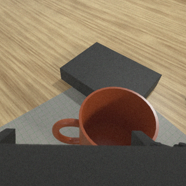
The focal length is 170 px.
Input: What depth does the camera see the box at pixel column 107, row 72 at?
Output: 33.3 centimeters
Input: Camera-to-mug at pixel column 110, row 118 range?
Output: 28.7 centimeters
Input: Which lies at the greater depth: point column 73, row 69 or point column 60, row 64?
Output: point column 60, row 64
